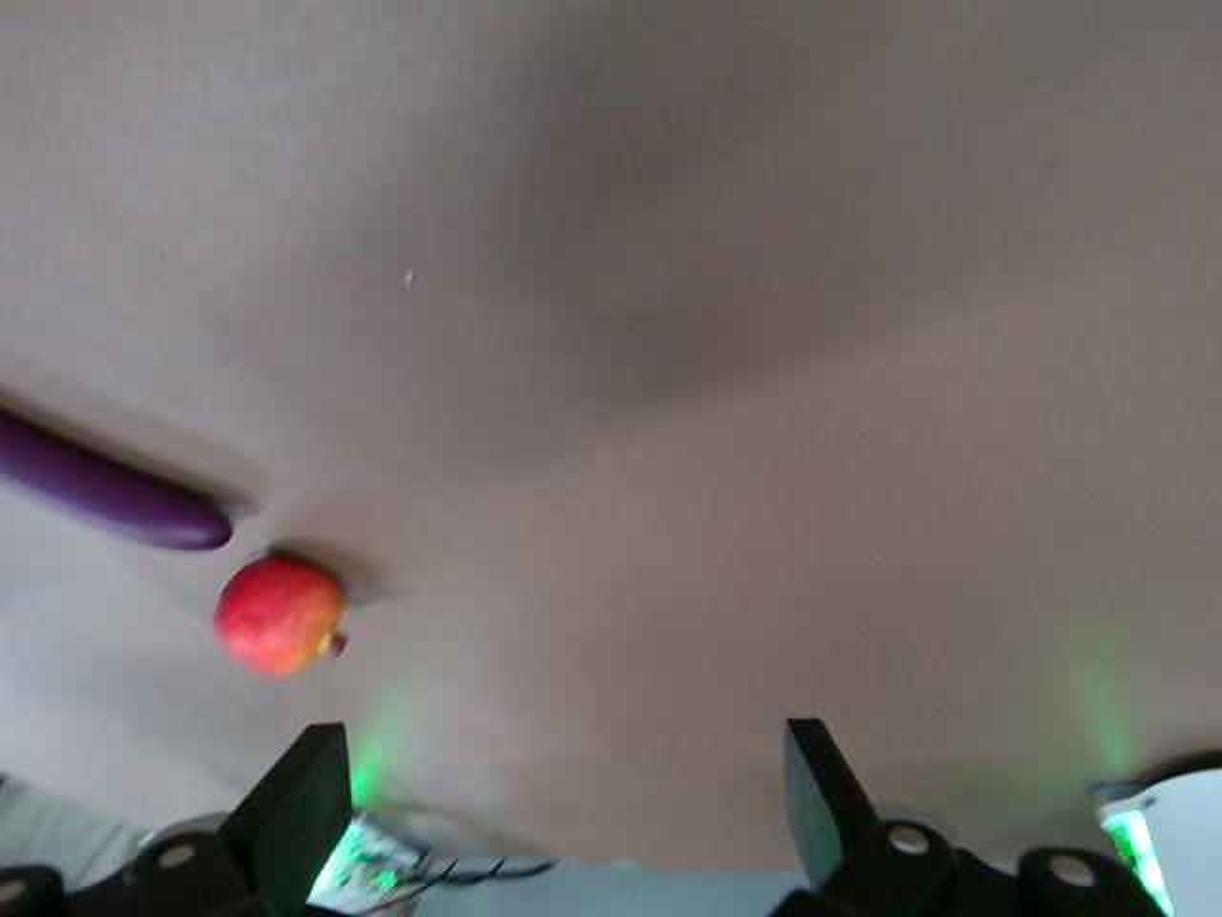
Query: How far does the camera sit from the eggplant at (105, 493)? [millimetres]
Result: 442 mm
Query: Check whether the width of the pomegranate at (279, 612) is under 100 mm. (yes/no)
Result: yes
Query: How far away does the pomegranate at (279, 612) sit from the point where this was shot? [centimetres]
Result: 47.9 cm
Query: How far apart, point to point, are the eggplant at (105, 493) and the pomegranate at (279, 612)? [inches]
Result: 4.9 in
